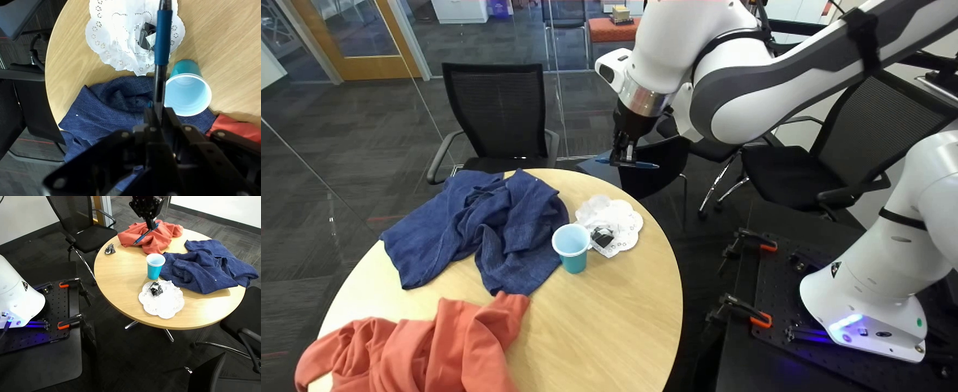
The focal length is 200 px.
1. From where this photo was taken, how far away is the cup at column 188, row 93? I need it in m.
around 0.476 m
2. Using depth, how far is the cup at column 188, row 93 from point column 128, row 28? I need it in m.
around 0.205 m
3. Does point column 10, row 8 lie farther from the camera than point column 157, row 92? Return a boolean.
true
